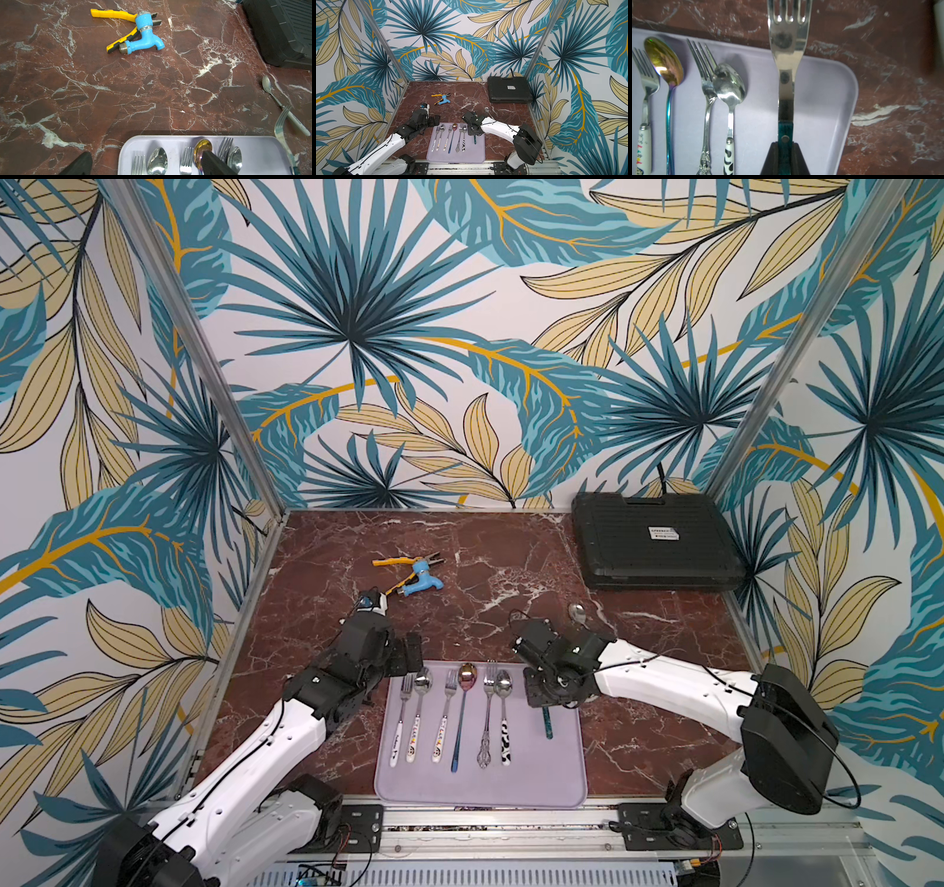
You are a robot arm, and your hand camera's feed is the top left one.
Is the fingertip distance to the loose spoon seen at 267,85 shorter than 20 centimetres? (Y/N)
N
